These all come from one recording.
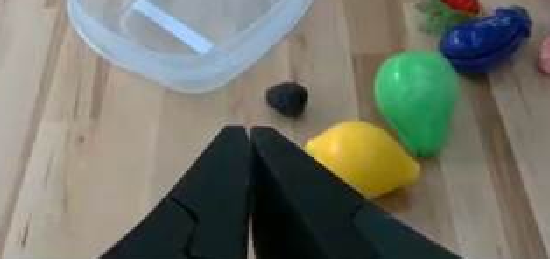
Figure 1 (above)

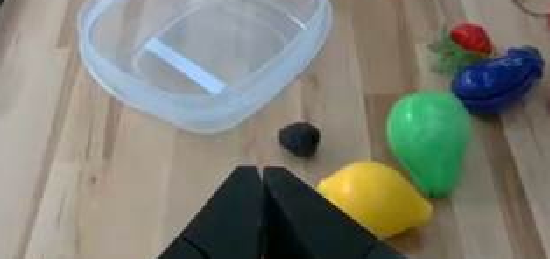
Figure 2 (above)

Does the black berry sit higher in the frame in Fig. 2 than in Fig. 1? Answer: no
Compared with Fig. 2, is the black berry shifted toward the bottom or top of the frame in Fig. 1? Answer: top
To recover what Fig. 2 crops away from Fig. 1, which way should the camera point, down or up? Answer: down
